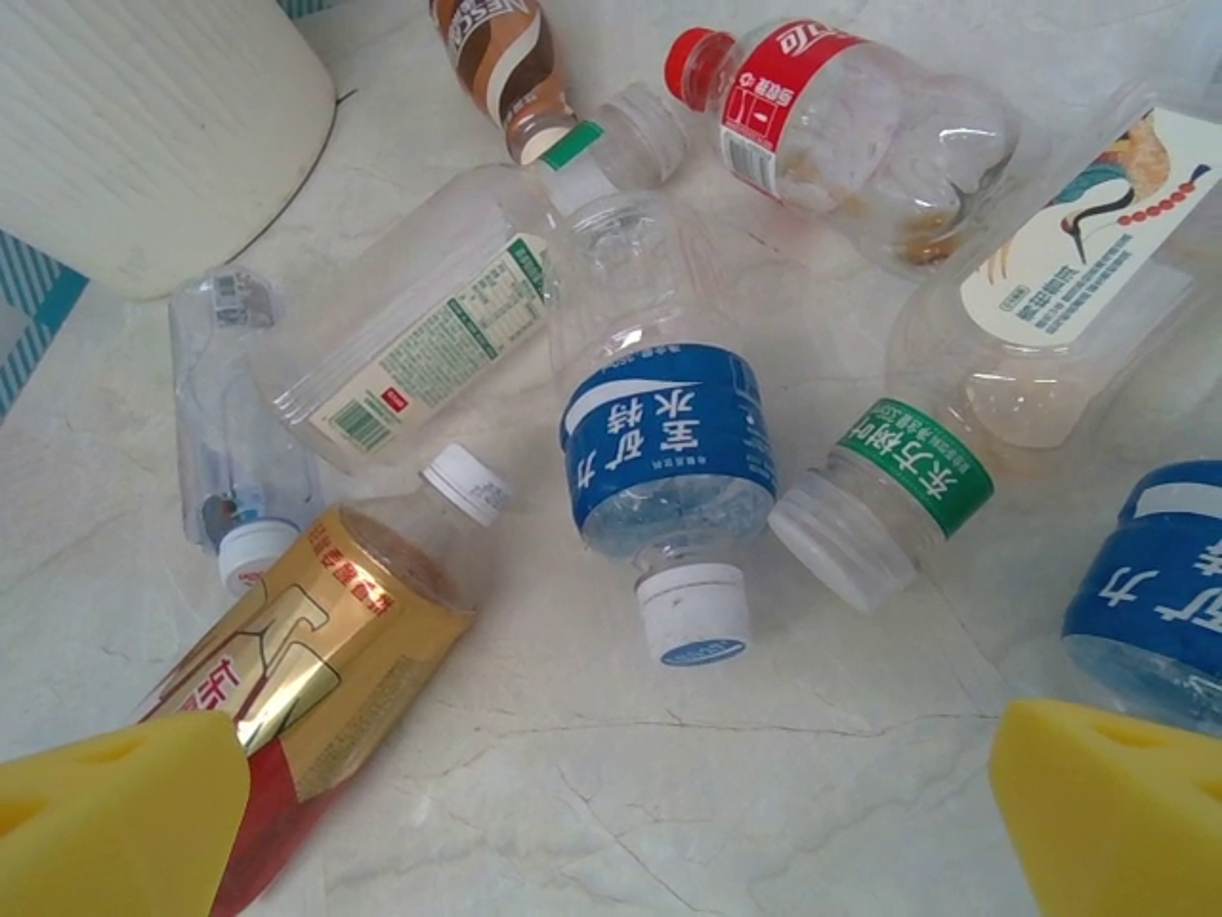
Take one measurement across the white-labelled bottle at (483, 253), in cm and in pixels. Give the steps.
Physical size ≈ 20.1 cm
Edges: (294, 433), (652, 94)
Size in the image = √((652 - 294)² + (433 - 94)²) = 493 px
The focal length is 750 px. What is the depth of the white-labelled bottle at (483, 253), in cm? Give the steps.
Distance from the camera = focal length × physical size / size in the image = 750 × 20.1 / 493 = 30.6 cm
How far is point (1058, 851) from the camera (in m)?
0.08
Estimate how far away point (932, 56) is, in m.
0.31
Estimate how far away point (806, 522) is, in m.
0.20
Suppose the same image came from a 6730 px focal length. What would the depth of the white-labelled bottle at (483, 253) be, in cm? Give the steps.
Distance from the camera = focal length × physical size / size in the image = 6730 × 20.1 / 493 = 274.4 cm
